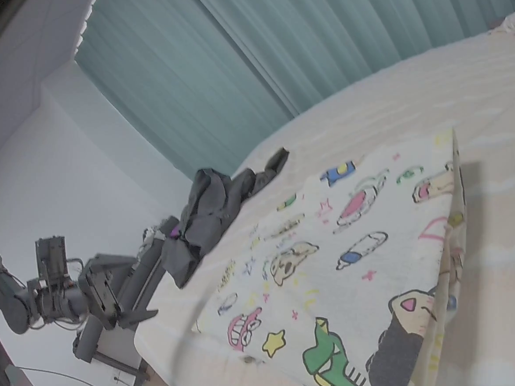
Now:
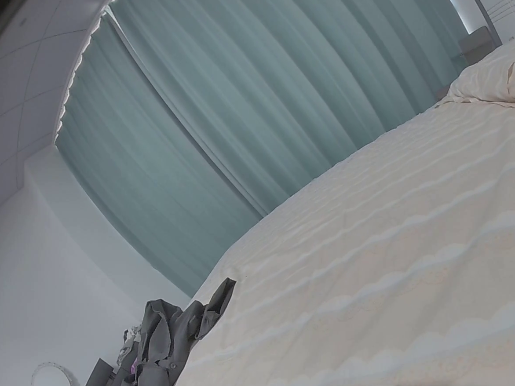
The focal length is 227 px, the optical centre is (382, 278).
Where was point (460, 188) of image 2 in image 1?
[503, 84]
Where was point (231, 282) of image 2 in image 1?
[285, 152]
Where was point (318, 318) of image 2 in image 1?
[396, 143]
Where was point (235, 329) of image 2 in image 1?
[302, 173]
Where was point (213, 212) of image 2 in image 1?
[245, 112]
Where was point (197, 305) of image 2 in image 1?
[249, 171]
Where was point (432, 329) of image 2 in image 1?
[482, 134]
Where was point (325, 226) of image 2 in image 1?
[386, 105]
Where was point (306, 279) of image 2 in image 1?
[378, 131]
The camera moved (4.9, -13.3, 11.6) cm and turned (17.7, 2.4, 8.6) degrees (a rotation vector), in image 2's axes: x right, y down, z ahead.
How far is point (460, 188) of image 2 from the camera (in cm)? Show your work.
Same point in image 1: (503, 84)
Lens distortion: too large to triangulate
Depth by eye: about 24.0 cm
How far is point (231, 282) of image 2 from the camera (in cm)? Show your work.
Same point in image 1: (285, 152)
Lens distortion: too large to triangulate
Depth by eye: about 51.6 cm
